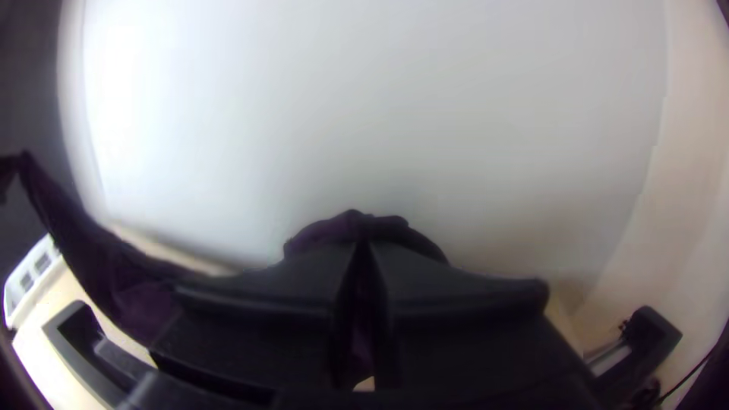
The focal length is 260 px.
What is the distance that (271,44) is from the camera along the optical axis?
387 mm

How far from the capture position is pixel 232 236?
0.579m

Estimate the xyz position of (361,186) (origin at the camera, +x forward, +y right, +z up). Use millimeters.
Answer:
(476, -8, -22)

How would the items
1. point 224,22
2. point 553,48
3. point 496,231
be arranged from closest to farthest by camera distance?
point 553,48 → point 224,22 → point 496,231

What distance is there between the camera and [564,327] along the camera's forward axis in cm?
31.6

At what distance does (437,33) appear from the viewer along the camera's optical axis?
0.352m

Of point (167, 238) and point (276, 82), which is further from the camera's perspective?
point (167, 238)

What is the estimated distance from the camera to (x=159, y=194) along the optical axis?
576mm

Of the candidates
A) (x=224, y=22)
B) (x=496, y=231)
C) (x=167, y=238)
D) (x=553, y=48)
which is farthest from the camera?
(x=167, y=238)

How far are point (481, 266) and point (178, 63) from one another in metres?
0.806

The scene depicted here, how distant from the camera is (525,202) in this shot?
44.9 centimetres

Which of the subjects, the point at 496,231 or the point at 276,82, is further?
the point at 496,231

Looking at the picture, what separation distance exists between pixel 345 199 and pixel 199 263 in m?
0.363

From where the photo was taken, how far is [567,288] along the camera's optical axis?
53.5 centimetres

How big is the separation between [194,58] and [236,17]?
129mm

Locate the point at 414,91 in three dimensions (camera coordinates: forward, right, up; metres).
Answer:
(0.396, 0.078, 0.132)

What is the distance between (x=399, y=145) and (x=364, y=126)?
2.67 inches

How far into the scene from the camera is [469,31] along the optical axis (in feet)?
1.124

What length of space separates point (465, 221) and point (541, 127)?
9.13 inches

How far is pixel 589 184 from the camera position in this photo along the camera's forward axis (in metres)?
0.412

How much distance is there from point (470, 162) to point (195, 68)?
1.854 ft

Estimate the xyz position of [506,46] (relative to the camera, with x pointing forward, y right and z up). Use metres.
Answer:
(0.342, 0.230, 0.208)
